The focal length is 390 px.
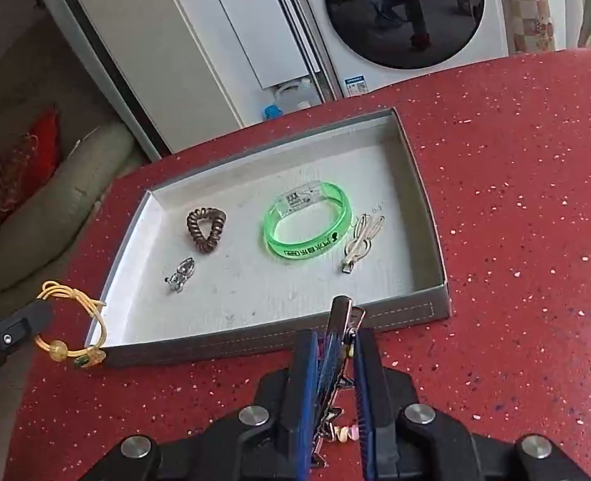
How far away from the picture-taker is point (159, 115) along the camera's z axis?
106.7 cm

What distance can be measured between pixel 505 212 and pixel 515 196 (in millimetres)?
20

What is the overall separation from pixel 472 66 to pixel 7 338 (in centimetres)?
53.3

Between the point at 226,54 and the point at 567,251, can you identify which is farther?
the point at 226,54

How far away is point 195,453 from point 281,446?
17mm

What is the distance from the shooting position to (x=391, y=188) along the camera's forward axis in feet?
1.04

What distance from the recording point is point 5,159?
49.91 inches

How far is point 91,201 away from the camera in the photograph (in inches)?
36.34

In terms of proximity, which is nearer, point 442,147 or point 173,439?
point 173,439

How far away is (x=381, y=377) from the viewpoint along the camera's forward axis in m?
0.08

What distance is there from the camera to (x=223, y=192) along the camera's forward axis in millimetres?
420

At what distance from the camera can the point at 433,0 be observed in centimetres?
96.3

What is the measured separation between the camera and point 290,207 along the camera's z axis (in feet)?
1.12

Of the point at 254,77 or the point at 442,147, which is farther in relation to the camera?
the point at 254,77

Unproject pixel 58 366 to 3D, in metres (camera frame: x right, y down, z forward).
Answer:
(-0.266, 0.136, 0.351)

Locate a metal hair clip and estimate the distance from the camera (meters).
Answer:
[338,318], 0.130 meters

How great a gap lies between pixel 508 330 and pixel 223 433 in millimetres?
195

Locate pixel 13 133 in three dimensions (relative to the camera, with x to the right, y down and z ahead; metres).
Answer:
(-1.312, -0.486, 1.368)
